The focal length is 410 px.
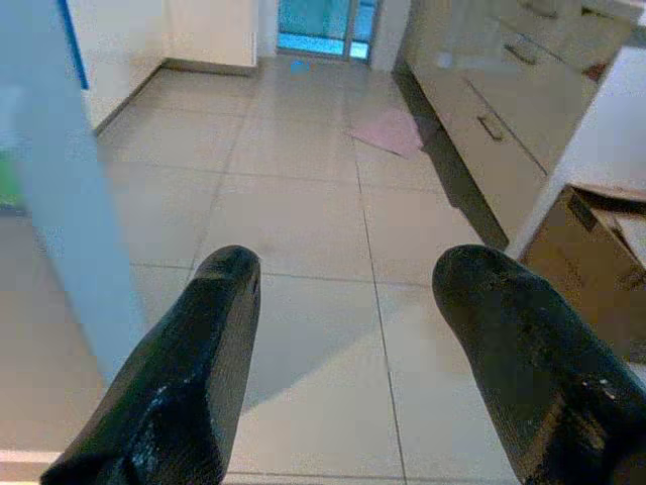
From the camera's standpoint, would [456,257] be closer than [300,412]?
Yes

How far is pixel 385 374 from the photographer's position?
37.48 inches

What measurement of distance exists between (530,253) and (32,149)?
1223 mm

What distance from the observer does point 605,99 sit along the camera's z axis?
3.117 feet

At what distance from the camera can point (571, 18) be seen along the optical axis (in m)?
1.036

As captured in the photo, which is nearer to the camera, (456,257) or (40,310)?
(456,257)

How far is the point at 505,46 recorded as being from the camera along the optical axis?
1.352m

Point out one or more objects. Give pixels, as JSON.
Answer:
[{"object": "pink mat", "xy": [397, 129]}]

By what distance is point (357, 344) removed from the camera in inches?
39.59

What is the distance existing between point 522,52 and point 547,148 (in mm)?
353

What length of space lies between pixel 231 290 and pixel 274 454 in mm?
833

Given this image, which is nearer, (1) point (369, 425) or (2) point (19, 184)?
(2) point (19, 184)

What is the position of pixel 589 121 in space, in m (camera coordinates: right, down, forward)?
(0.638, -0.282, 0.984)

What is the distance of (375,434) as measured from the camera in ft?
2.781

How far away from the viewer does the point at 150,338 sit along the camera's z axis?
0.064m

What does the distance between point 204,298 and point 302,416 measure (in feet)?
2.838

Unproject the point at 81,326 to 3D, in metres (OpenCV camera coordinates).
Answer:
(-0.272, 0.098, 0.460)

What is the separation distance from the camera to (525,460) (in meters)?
0.071
